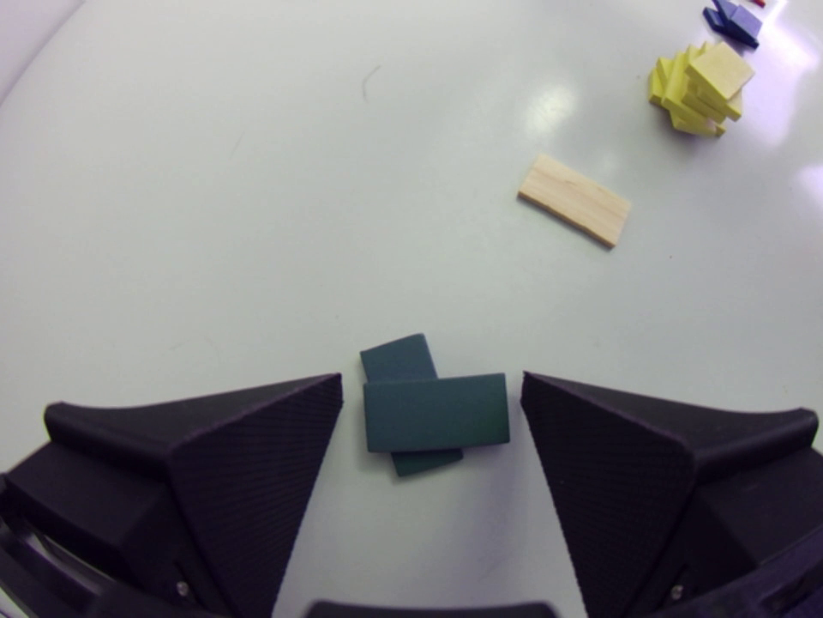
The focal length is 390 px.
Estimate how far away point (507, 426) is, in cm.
11.2
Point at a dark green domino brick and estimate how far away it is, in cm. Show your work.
Position in the image: (429, 415)
Edge pixels: (366, 418), (506, 409)
Size in pixels = √((506 − 366)² + (418 − 409)²) = 140 px
Actual size ≈ 4.3 cm
Distance from the camera = focal length × actual size / size in pixels = 390 × 4.3 / 140 = 12.0 cm
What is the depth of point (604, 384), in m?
0.118
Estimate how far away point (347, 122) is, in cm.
14.9
